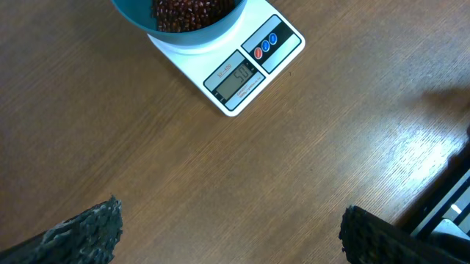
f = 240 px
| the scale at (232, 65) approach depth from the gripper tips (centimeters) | 26.0 |
